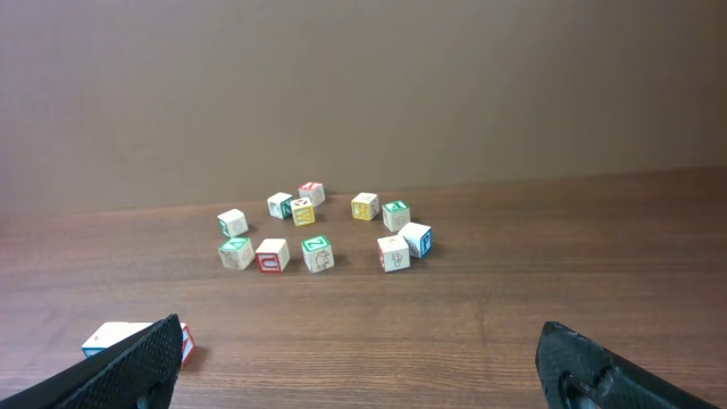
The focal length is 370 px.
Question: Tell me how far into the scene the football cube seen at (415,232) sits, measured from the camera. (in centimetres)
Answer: 44.0

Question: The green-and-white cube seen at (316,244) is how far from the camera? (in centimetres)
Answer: 44.3

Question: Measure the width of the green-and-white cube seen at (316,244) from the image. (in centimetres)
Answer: 3.3

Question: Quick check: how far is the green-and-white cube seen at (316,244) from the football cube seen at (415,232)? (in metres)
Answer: 0.119

